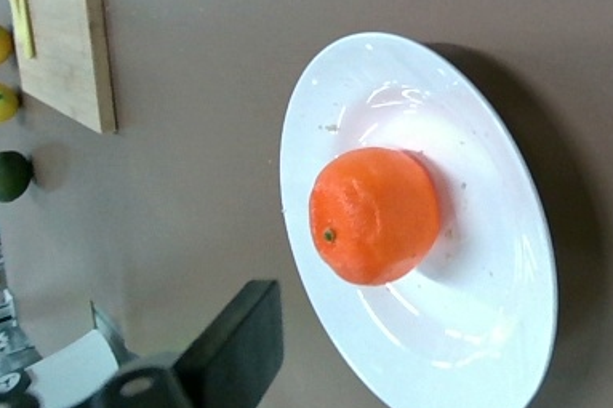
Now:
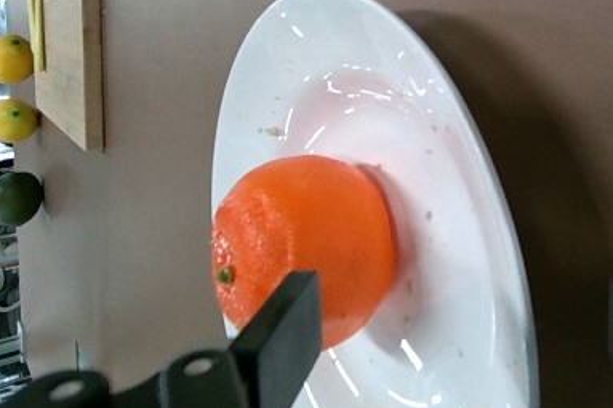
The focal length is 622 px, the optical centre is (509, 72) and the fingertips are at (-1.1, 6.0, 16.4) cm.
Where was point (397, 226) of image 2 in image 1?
[439, 192]
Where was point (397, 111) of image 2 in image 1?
[436, 114]
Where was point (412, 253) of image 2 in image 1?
[450, 210]
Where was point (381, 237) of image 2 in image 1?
[431, 202]
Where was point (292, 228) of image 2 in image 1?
[376, 201]
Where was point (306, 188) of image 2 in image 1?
[381, 173]
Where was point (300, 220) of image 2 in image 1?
[381, 195]
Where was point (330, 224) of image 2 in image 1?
[400, 197]
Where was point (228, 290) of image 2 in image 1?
[330, 245]
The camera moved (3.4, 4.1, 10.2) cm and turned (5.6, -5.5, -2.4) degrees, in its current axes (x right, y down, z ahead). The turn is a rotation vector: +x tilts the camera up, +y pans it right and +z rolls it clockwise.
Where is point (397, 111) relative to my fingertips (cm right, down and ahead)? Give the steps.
Match in image 1: (436, 114)
Lens distortion: small
With the camera's turn undone = (436, 114) rotated by (-5.6, 5.5, 2.4) degrees = (493, 173)
Shift in x = 493 − 397 = 96 px
Pixels from centre = 493 − 509 = -16 px
Depth = (focal length × move right − pixels from centre × move ahead) ÷ shift = (622 × 3.4 − (-16) × 10.2) ÷ 96 = (2114.8 − (-163.2)) ÷ 96 = 2278 ÷ 96 = 23.7 cm
Right of the camera = (x − centre x) × depth ÷ focal length = (397 − 509) × 23.7 ÷ 622 = -4.3 cm
Down from the camera = (y − centre y) × depth ÷ focal length = (111 − 72) × 23.7 ÷ 622 = 1.5 cm
From the fingertips = (right, down, depth) − fingertips = (-4.3, 1.5, 23.7) − (-1.1, 6.0, 16.4) = (-3.2, -4.5, 7.3) cm
Would closing now pinch that exact spot? no
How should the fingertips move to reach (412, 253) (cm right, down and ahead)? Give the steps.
Match in image 1: (450, 210)
Lens distortion: small
With the camera's turn undone = (450, 210) rotated by (-5.6, 5.5, 2.4) degrees = (502, 273)
Shift in x = 502 − 412 = 90 px
Pixels from centre = 502 − 509 = -7 px
Depth = (focal length × move right − pixels from centre × move ahead) ÷ shift = (622 × 3.4 − (-7) × 10.2) ÷ 90 = (2114.8 − (-71.4)) ÷ 90 = 2186.2 ÷ 90 = 24.3 cm
Right of the camera = (x − centre x) × depth ÷ focal length = (412 − 509) × 24.3 ÷ 622 = -3.8 cm
Down from the camera = (y − centre y) × depth ÷ focal length = (253 − 72) × 24.3 ÷ 622 = 7.1 cm
From the fingertips = (right, down, depth) − fingertips = (-3.8, 7.1, 24.3) − (-1.1, 6.0, 16.4) = (-2.7, 1.1, 7.9) cm
Would closing now pinch that exact spot? no
